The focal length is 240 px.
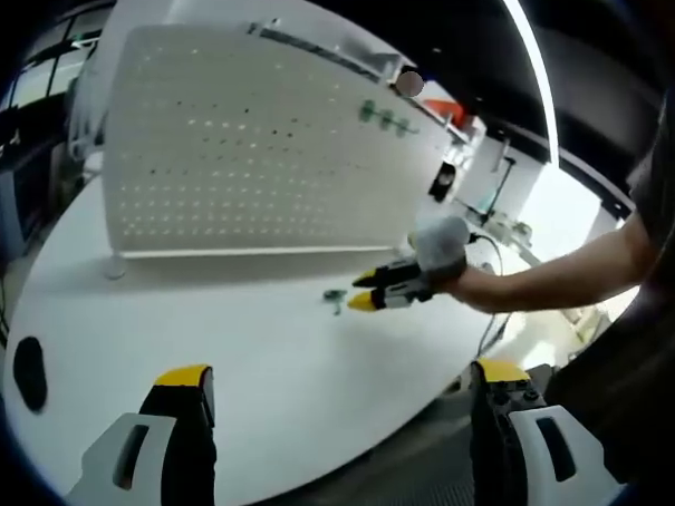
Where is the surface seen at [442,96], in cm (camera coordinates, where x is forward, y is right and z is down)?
(327.6, 187.5, -282.9)

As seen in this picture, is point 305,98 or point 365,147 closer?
point 305,98

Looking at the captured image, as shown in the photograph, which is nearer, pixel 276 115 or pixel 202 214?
pixel 276 115

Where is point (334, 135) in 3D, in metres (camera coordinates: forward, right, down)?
(0.379, -0.006, -0.206)

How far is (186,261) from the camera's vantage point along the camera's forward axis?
1.158 ft

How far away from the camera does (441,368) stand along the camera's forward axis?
34.2 cm

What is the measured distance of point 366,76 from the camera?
2368 millimetres

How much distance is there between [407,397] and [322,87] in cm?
48.5

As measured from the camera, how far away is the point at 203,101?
23.8cm

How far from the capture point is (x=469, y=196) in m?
4.312

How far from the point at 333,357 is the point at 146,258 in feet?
1.158

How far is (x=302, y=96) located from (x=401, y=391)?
1.516 feet

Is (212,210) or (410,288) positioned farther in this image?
(212,210)

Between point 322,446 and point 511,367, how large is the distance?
21.3 centimetres

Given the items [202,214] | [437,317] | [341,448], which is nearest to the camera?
[341,448]

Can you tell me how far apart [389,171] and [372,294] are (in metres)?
0.301

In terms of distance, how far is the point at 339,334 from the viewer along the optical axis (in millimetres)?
348

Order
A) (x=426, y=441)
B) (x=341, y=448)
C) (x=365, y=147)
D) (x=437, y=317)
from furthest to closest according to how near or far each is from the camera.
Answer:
(x=437, y=317) → (x=365, y=147) → (x=426, y=441) → (x=341, y=448)

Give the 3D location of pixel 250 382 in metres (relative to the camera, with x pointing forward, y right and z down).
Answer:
(0.233, -0.102, 0.151)

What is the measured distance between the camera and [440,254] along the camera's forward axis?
259mm

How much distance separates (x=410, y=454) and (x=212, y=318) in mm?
322

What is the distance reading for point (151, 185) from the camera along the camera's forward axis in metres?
0.263

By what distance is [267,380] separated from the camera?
0.799ft
